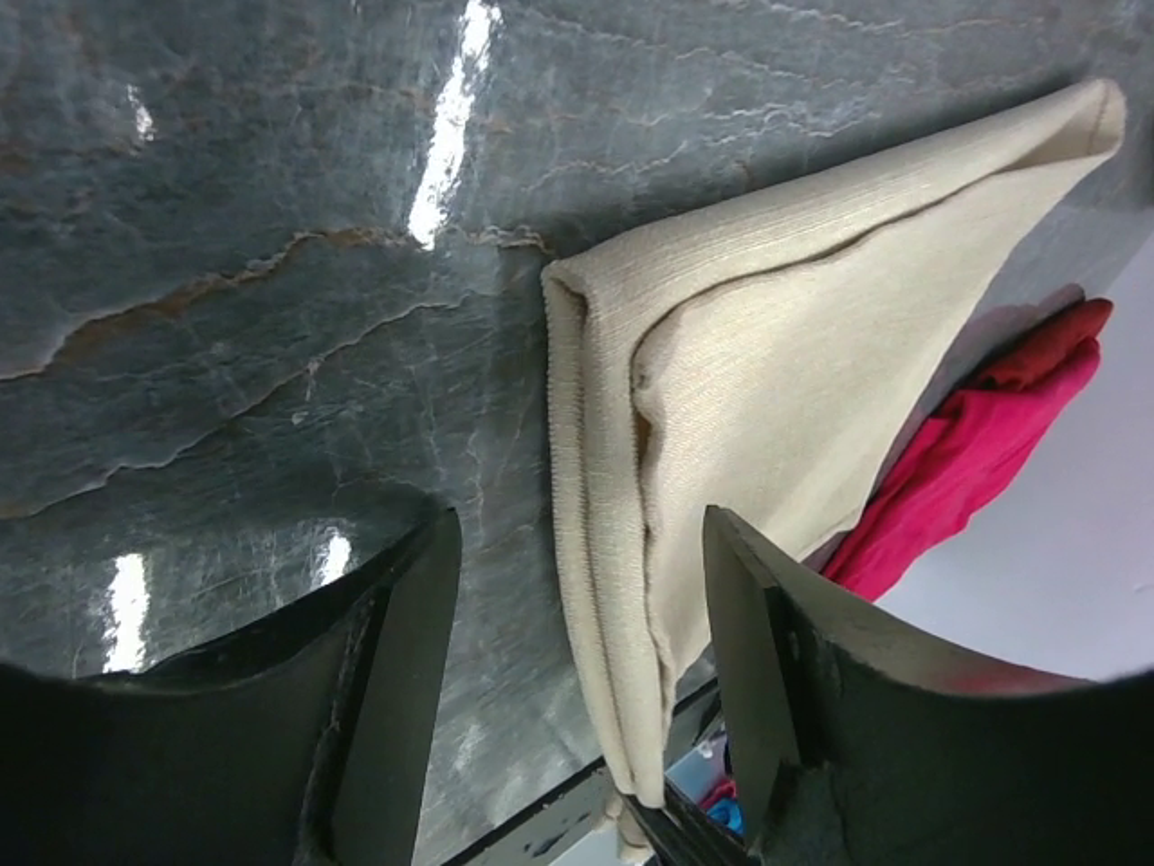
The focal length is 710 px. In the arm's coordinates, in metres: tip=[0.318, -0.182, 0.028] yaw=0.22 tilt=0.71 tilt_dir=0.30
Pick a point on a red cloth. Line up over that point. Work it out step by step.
Red cloth: pixel (970, 446)
Going straight down, the gripper lands at: (519, 467)
Error right in the picture ≈ 0.309 m
Error up in the picture ≈ -0.200 m (as if seen from straight overhead; perspective puts the point's pixel above the landing spot)
Picture right, in the arm's axes = (cos(yaw), sin(yaw)) = (cos(0.22), sin(0.22)) = (0.976, 0.218)
Picture up, in the arm's axes = (-sin(yaw), cos(yaw)) = (-0.218, 0.976)
Move = error right · picture right + error up · picture up = 0.309 · (0.976, 0.218) + (-0.200) · (-0.218, 0.976) = (0.345, -0.128) m
Goal = tip + move = (0.318, -0.182) + (0.345, -0.128) = (0.663, -0.310) m
Length of the move = √(0.345² + (-0.128)²) = 0.368 m
Lined up before the move (within 0.02 m)? 0.368 ≥ 0.02, so no
